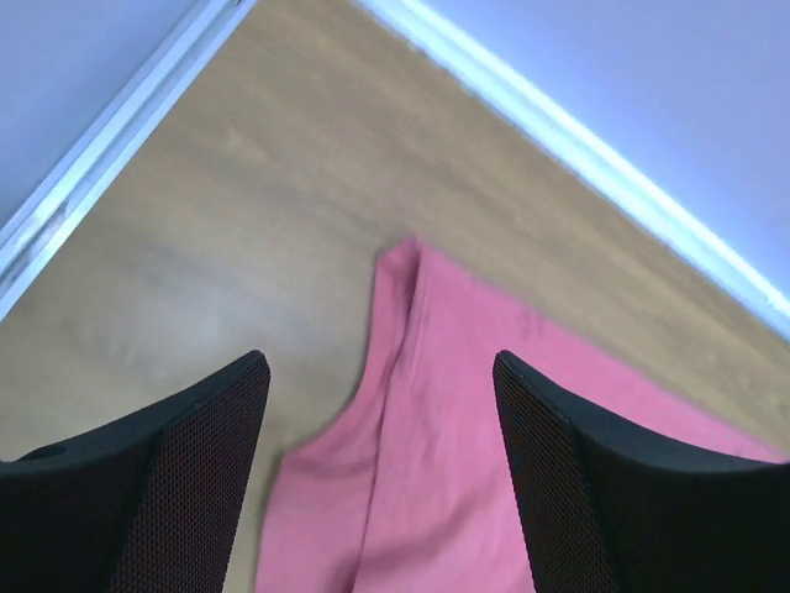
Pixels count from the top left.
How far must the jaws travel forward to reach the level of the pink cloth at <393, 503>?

Roughly 2.7 cm.

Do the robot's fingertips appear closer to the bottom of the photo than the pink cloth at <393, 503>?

No.

